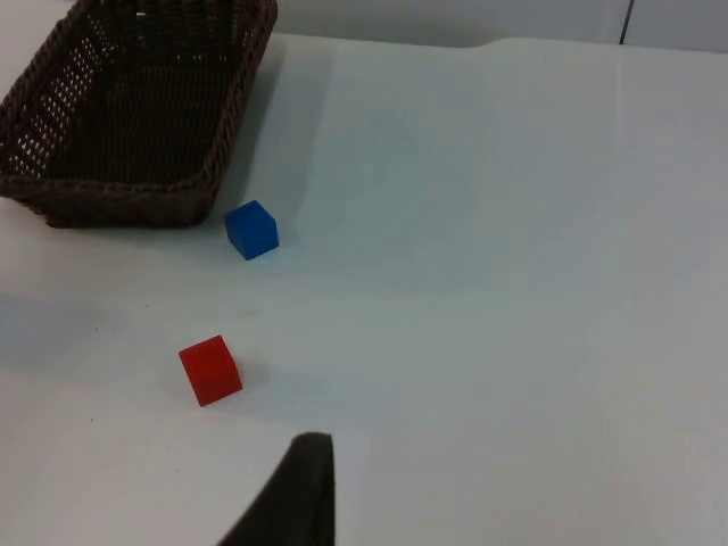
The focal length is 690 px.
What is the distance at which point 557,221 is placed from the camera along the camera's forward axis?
552 millimetres

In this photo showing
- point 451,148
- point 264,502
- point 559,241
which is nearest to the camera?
point 264,502

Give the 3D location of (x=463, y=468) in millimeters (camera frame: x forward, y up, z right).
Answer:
(418, -106, 61)

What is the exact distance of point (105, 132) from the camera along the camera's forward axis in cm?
63.6

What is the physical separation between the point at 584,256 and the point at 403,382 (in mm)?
179

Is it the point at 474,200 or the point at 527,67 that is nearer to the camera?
the point at 474,200

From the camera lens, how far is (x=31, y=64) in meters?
0.59

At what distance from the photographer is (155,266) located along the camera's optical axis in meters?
0.53

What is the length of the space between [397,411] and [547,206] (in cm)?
22.7

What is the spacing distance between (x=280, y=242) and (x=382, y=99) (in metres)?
0.21

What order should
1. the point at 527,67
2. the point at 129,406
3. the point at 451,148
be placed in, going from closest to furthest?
the point at 129,406, the point at 451,148, the point at 527,67

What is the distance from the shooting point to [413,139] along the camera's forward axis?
626mm

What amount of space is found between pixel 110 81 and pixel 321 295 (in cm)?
34.5

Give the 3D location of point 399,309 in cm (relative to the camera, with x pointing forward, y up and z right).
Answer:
(49.8, -1.2, 2.7)

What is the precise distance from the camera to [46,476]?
42.4 centimetres

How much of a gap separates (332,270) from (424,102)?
227 mm

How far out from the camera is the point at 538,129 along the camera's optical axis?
628 millimetres

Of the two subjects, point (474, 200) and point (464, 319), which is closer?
point (464, 319)

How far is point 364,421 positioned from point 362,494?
0.05 meters

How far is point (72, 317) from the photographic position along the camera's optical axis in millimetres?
504

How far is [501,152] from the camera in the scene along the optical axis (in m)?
0.61

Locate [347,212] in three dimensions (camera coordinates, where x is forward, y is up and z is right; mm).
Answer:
(566, 66, -12)

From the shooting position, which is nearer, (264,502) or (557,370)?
(264,502)
